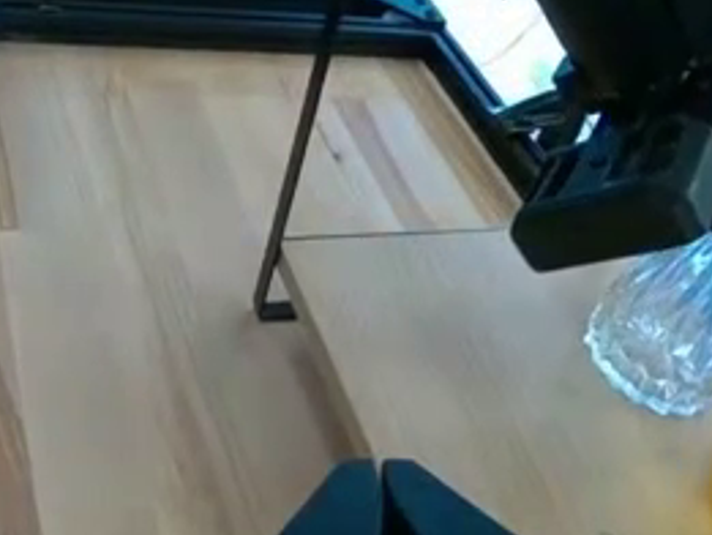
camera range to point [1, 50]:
539 millimeters
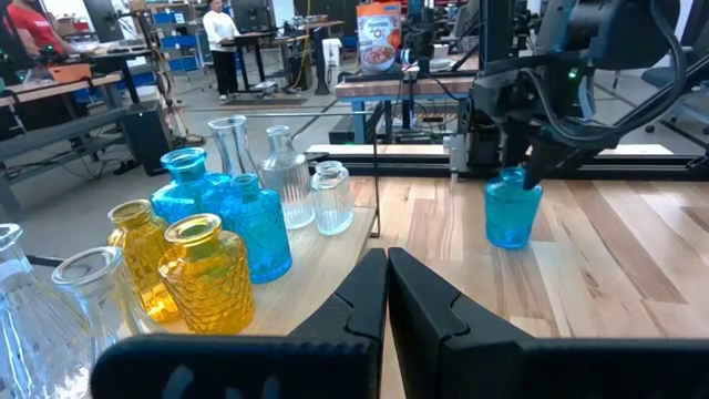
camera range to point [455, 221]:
545 millimeters
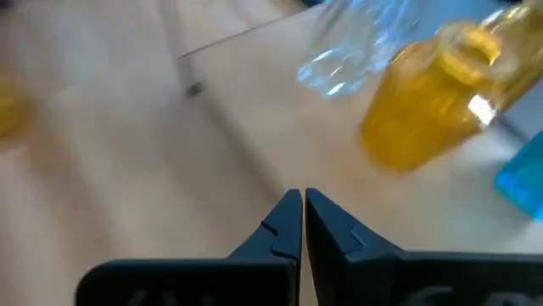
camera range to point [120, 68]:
297 millimeters
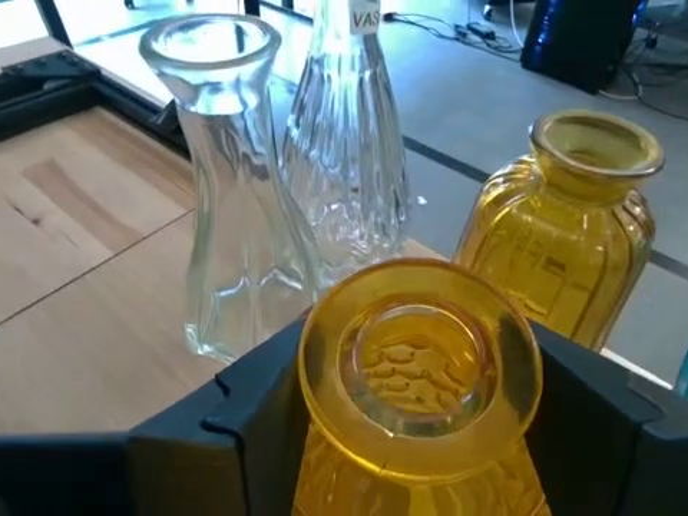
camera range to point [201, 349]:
205 millimeters
